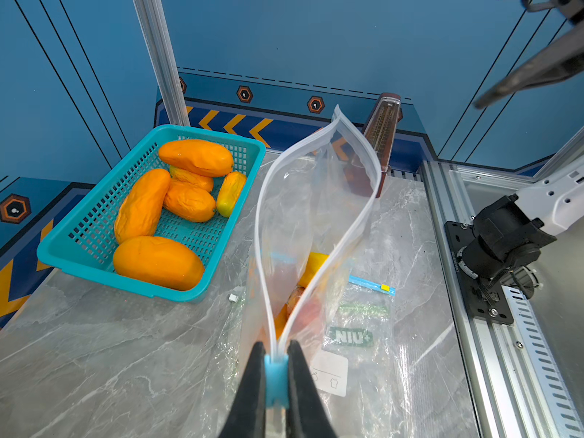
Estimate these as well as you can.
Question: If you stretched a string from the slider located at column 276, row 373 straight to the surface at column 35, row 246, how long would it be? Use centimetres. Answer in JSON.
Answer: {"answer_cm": 55.4}

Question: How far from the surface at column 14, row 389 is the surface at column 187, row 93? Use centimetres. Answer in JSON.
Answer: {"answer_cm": 67.8}

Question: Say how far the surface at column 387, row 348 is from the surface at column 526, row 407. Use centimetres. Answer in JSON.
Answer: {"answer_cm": 19.3}

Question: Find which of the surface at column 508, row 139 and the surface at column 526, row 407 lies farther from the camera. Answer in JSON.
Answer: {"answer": "surface at column 508, row 139"}

